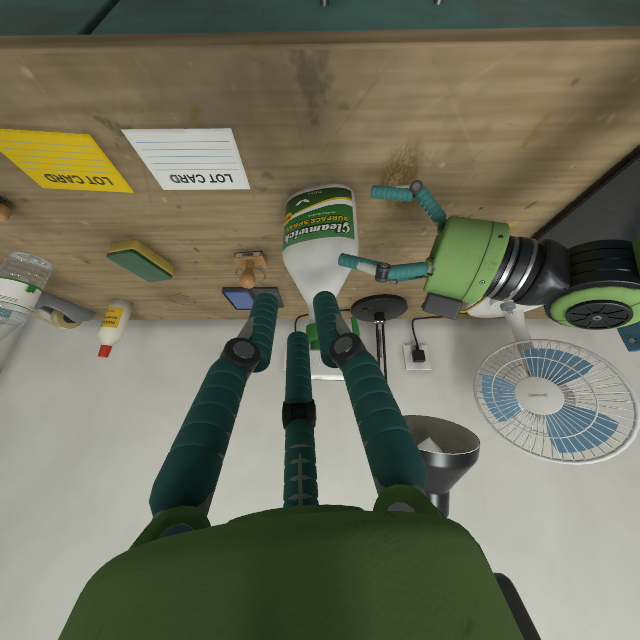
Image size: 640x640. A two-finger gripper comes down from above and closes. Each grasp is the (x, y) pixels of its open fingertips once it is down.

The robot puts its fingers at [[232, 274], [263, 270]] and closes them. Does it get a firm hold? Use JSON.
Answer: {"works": true}

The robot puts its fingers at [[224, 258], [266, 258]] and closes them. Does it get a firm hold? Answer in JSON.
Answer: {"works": false, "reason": "misses"}

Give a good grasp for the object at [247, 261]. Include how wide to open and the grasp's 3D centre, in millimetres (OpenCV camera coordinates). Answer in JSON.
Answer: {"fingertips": [[238, 273], [258, 271]], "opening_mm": 42, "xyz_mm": [-141, -93, 449]}

